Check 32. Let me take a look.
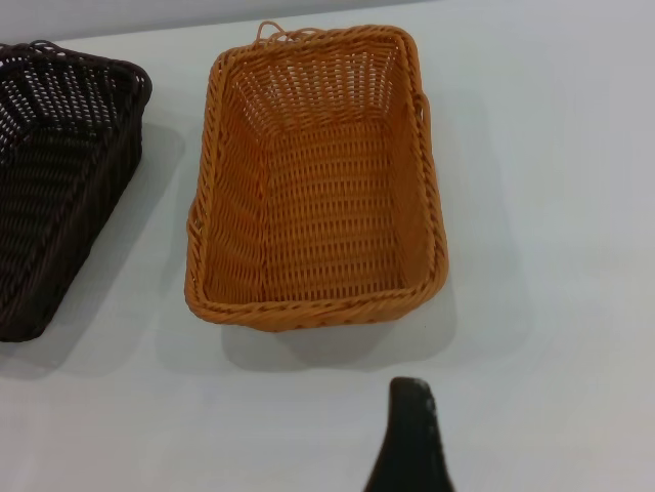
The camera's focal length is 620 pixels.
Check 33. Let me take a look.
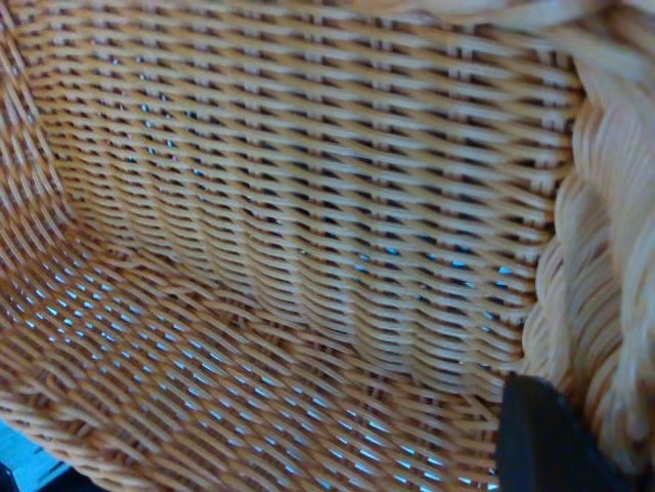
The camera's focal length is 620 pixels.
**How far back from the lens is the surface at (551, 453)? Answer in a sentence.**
Along the camera's viewing axis, the surface at (551, 453) is 9.5 cm out.

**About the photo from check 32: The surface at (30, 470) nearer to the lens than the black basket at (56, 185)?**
yes

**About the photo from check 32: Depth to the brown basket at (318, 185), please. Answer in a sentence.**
The camera's distance to the brown basket at (318, 185) comes out to 58.9 cm.

